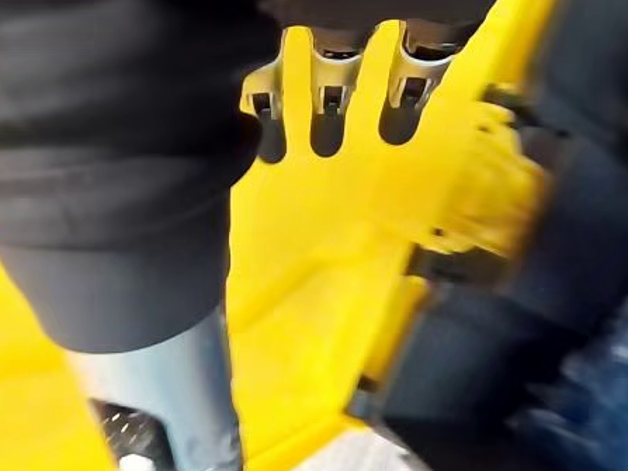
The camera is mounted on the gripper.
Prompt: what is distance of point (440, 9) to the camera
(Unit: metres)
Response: It's roughly 0.081 metres from the lens.

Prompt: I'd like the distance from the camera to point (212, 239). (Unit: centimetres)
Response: I'd say 6.4 centimetres.

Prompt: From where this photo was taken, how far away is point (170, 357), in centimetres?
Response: It's 6.5 centimetres away.

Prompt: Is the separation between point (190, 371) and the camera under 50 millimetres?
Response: No.

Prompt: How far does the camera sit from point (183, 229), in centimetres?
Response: Point (183, 229) sits about 5.8 centimetres away.

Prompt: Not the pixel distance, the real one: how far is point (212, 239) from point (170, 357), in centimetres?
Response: 2.0 centimetres

